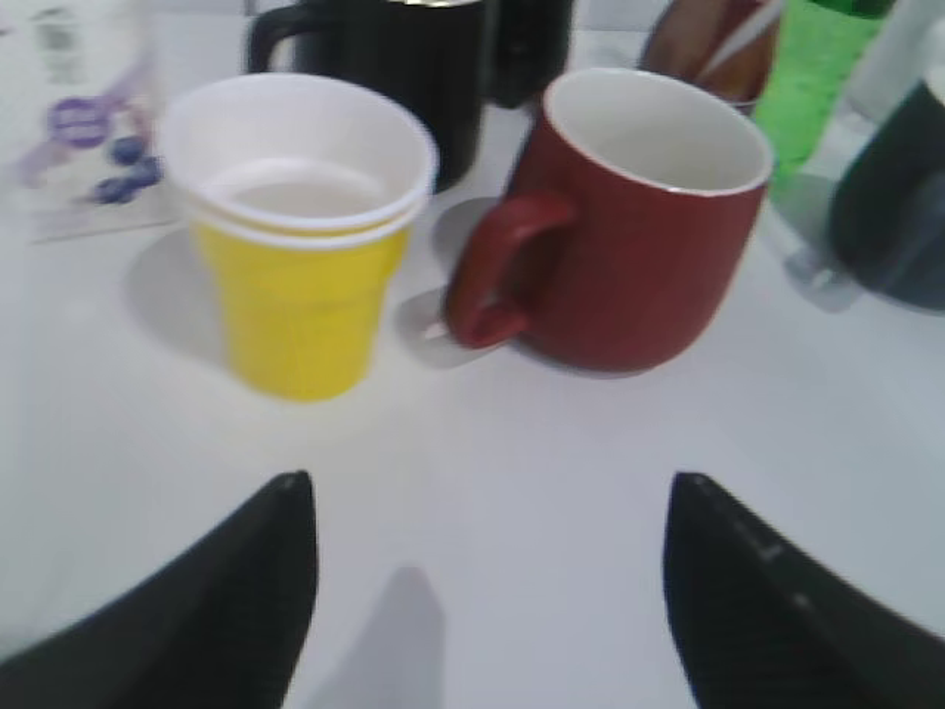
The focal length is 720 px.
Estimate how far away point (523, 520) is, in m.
0.221
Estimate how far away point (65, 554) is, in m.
0.190
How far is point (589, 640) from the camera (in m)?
0.198
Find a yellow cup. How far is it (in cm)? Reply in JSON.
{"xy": [299, 238], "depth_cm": 17.9}
